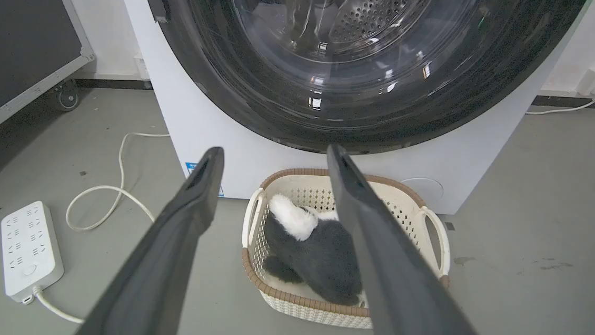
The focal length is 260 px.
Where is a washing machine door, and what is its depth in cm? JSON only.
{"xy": [358, 60], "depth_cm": 40.5}
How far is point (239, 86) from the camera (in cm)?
38.1
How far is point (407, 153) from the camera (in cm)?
46.6
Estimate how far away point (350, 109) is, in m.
0.387
